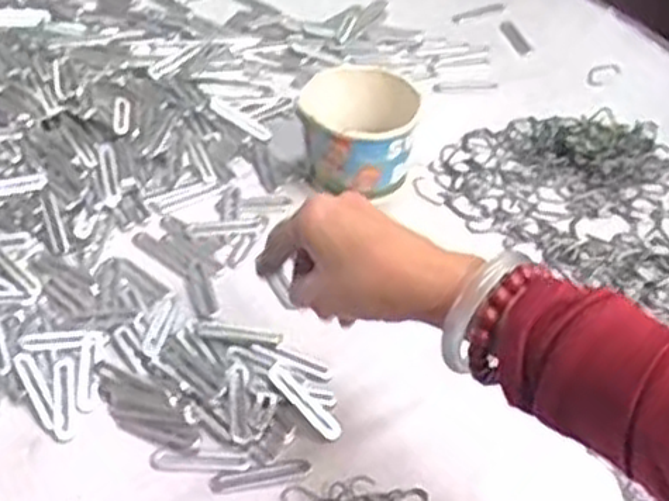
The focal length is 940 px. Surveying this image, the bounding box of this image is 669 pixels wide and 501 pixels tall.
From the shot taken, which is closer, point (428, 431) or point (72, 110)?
point (428, 431)

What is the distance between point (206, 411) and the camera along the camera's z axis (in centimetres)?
57.7

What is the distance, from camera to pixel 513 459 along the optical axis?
1.855 feet

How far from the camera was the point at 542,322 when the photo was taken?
0.403 metres

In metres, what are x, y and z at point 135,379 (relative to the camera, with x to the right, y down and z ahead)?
(-0.126, 0.081, 0.593)

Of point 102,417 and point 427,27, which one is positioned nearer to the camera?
point 102,417

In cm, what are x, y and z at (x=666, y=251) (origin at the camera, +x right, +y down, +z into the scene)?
(25.5, 0.1, 72.2)

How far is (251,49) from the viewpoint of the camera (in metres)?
0.875

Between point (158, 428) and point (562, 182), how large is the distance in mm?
387

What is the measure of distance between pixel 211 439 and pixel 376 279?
0.590ft

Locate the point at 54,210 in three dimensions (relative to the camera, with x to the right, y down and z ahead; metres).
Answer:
(-0.210, -0.030, 0.702)

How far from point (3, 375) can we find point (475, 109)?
45.8 cm

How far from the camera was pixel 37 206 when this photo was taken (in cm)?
69.9

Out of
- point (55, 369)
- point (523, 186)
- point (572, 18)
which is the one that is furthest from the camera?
point (572, 18)

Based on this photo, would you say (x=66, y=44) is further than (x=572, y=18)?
No

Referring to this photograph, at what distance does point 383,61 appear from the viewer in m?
0.891

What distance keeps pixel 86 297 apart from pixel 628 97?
527 mm

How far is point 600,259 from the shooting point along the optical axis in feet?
2.310

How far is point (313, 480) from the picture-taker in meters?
0.552

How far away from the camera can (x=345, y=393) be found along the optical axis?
0.603 meters

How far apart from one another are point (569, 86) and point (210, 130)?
33.9cm

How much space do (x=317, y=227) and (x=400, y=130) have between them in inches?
9.22

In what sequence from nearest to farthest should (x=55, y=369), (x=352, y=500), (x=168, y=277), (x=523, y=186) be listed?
(x=352, y=500) → (x=55, y=369) → (x=168, y=277) → (x=523, y=186)
